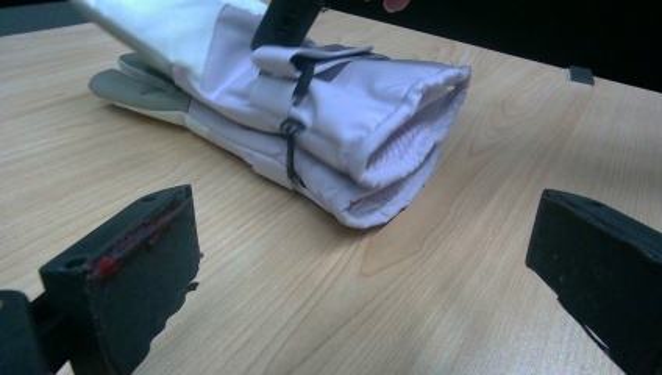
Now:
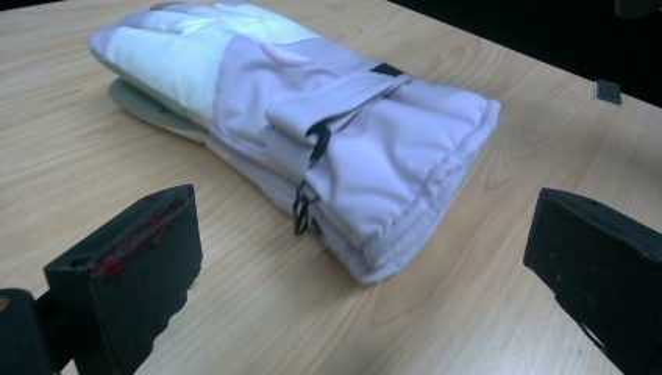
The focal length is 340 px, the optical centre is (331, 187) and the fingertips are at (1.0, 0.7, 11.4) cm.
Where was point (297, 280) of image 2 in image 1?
[280, 239]
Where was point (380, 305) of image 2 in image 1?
[368, 257]
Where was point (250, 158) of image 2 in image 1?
[232, 116]
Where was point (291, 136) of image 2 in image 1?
[275, 75]
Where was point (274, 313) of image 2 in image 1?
[254, 269]
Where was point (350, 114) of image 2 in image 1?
[332, 62]
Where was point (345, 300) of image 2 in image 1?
[332, 253]
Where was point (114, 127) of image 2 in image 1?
[95, 121]
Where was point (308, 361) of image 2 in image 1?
[292, 312]
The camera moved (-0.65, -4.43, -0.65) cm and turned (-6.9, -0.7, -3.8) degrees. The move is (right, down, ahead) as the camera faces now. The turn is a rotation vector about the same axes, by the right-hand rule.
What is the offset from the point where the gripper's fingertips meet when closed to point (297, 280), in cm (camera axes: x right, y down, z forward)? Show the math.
In image 1: (280, 239)
Lens distortion: small
With the camera's turn undone = (280, 239) rotated by (6.9, 0.7, 3.8) degrees = (283, 194)
Parallax in y = 194 - 280 = -86 px
Pixels from centre = 194 - 187 = 7 px
Depth = (focal length × move down - pixels from centre × move ahead) / parallax = (340 × (-4.43) - 7 × (-0.65)) / (-86) = (-1506.2 - (-4.55)) / (-86) = -1501.65 / (-86) = 17.5 cm
Right of the camera = (x - centre x) × depth / focal length = (297 - 331) × 17.5 / 340 = -1.8 cm
Down from the camera = (y - centre y) × depth / focal length = (280 - 187) × 17.5 / 340 = 4.8 cm
Offset = (right, down, depth) - fingertips = (-1.8, 4.8, 17.5) - (1.0, 0.7, 11.4) = (-2.8, 4.1, 6.1) cm
Would closing now pinch that exact spot? no
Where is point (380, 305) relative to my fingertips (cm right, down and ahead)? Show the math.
In image 1: (368, 257)
Lens distortion: small
With the camera's turn undone = (368, 257) rotated by (6.9, 0.7, 3.8) degrees = (368, 218)
Parallax in y = 218 - 305 = -87 px
Pixels from centre = 218 - 187 = 31 px
Depth = (focal length × move down - pixels from centre × move ahead) / parallax = (340 × (-4.43) - 31 × (-0.65)) / (-87) = (-1506.2 - (-20.15)) / (-87) = -1486.05 / (-87) = 17.1 cm
Right of the camera = (x - centre x) × depth / focal length = (380 - 331) × 17.1 / 340 = 2.5 cm
Down from the camera = (y - centre y) × depth / focal length = (305 - 187) × 17.1 / 340 = 5.9 cm
Offset = (right, down, depth) - fingertips = (2.5, 5.9, 17.1) - (1.0, 0.7, 11.4) = (1.5, 5.2, 5.7) cm
Would closing now pinch that exact spot? no
